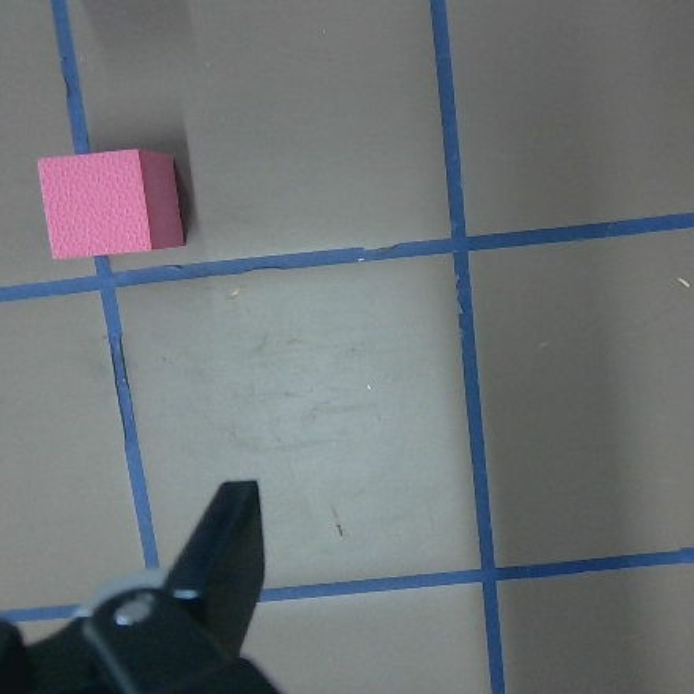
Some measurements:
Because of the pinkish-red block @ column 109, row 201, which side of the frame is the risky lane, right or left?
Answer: left
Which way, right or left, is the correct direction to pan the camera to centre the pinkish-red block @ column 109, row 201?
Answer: left
